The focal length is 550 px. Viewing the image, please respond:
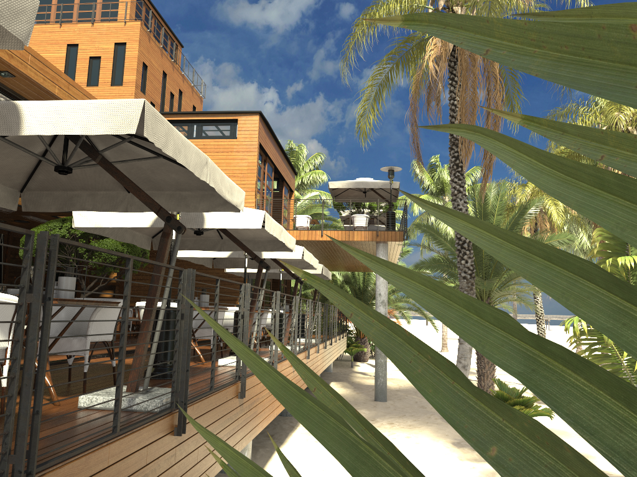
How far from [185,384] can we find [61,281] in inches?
49.4

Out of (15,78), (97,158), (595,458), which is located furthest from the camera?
(595,458)

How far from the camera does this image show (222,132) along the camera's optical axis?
18.0 m

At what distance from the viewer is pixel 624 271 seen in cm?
655

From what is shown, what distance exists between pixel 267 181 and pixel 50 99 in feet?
44.4

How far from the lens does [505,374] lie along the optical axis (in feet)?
89.3

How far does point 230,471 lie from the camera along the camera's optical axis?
1.05 feet

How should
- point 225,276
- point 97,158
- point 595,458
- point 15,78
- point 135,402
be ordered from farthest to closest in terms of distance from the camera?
point 225,276 > point 595,458 > point 15,78 > point 97,158 > point 135,402

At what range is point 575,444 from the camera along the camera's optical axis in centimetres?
1151

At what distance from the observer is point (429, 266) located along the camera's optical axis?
44.4 feet

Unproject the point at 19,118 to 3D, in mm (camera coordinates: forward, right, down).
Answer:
(3191, -1729, -632)

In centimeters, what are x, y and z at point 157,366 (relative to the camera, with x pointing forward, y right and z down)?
(563, -165, 142)

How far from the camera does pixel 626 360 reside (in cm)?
671

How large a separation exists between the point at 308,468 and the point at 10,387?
7.55 m

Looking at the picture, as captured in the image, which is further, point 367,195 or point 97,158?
point 367,195

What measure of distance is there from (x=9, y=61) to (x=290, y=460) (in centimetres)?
722

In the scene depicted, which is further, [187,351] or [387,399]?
[387,399]

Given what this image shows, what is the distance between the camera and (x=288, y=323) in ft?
35.2

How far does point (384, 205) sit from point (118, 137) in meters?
19.0

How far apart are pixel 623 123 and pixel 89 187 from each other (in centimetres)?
1178

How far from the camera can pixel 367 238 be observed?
55.5 ft

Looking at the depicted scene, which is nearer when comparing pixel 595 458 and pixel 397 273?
pixel 397 273

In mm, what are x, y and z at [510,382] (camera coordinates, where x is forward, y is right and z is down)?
(23982, 8344, 6720)
